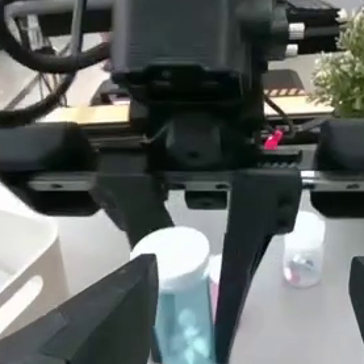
[INFO] closer to camera (the point at (96,24) vs the bottle near (185,319)): the bottle near (185,319)
[INFO] depth to the point at (242,12): 15 cm
[INFO] distance camera to the point at (210,322): 16 cm
[INFO] measured distance the point at (360,277) to the bottle near (185,319): 7 cm
[INFO] the point at (46,22) to the point at (210,322) dist: 80 cm
[INFO] 3D dist the point at (242,12) to the point at (96,24): 70 cm
